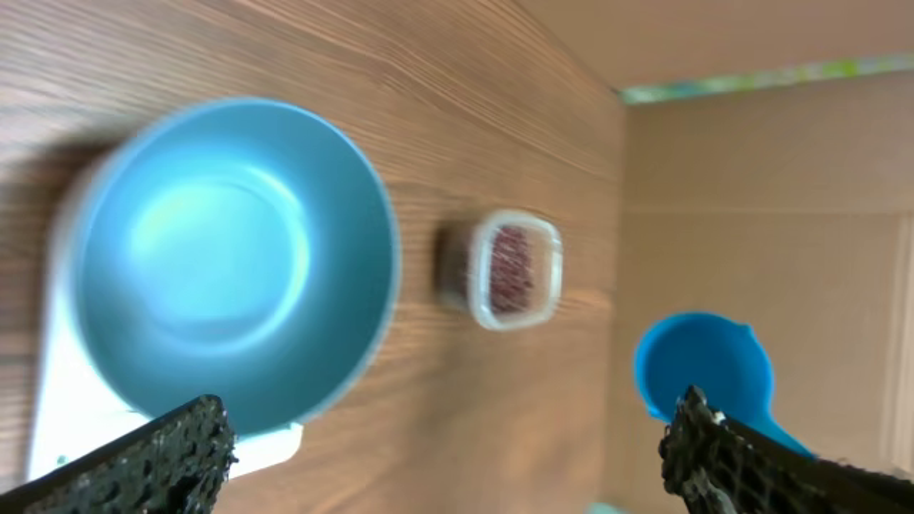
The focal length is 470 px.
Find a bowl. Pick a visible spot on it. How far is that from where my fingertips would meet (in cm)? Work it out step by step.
Where the fingertips would meet: pixel (454, 422), depth ≈ 9.5 cm
Bowl: pixel (233, 273), depth ≈ 28.4 cm
Forward = object depth − fingertip depth = 28.4 − 9.5 = 18.9 cm
Right of the fingertips ≈ -13.7 cm
Down from the fingertips ≈ -2.4 cm
Total distance = √(forward² + right² + down²) = √(18.9² + (-13.7)² + (-2.4)²) = 23.5 cm
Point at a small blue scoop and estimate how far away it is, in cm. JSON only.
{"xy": [700, 350], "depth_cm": 35.4}
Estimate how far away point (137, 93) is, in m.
0.266
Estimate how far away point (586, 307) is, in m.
0.814
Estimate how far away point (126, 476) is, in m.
0.067
